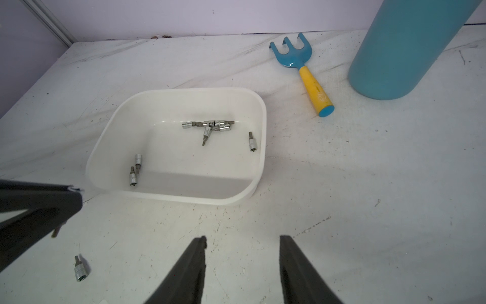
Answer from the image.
Q1. Suppose the robot spins its wrist half a turn around the camera's viewing axis. Would the blue vase then appear left or right of the yellow handle?
A1. Left

Q2. Asked to hand over the left-hand one of the two as seen in the picture, which would you give, the blue vase or the yellow handle?
A2. The yellow handle

Q3. Would a line sliding down from the top of the photo reach the yellow handle before the blue vase?
A3. No

